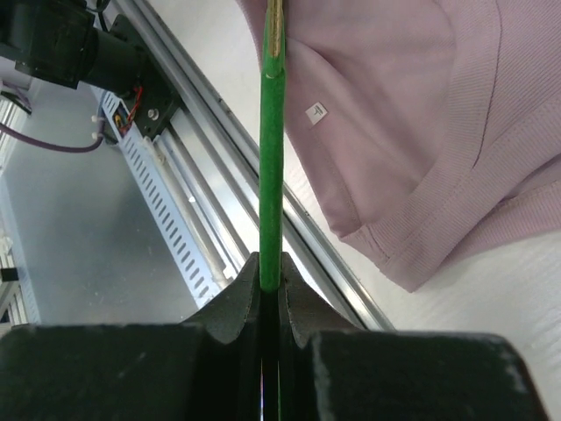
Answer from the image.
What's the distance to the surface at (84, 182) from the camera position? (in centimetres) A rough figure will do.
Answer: About 51 cm
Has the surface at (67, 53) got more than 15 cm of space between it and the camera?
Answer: Yes
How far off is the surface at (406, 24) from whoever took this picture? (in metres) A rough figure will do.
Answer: About 0.24 m
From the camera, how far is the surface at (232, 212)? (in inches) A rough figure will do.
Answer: About 13 in
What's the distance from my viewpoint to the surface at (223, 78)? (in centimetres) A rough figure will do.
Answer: About 35 cm
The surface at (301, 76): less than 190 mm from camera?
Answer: No
